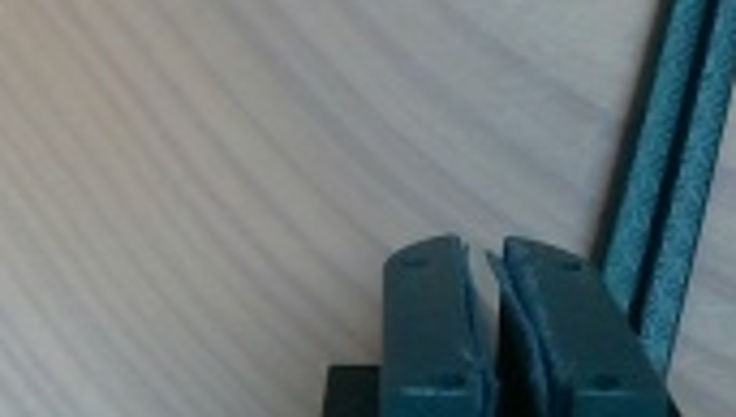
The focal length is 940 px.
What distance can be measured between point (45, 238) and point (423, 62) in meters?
0.051

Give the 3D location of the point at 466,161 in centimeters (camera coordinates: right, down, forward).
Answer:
(1.2, -0.6, 11.7)

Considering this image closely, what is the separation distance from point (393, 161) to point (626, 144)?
30 mm

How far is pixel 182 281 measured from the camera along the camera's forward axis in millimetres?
113

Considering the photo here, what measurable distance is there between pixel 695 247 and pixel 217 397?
0.202 feet

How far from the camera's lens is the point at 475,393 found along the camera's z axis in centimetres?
7.4

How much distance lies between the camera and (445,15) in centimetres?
12.1

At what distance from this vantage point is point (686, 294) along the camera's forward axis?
11.5cm

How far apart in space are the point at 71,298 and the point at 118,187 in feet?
0.048

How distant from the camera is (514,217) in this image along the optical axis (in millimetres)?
117

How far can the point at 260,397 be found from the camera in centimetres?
11.1

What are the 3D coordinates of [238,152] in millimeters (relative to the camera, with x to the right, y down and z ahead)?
(-16, -7, 117)

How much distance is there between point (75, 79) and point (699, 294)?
3.22 inches

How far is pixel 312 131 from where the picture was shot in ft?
0.386

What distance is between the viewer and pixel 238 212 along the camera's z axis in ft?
0.378

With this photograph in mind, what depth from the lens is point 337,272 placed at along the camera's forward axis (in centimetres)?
11.4

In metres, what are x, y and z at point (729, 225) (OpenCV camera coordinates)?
(0.046, 0.002, 0.117)
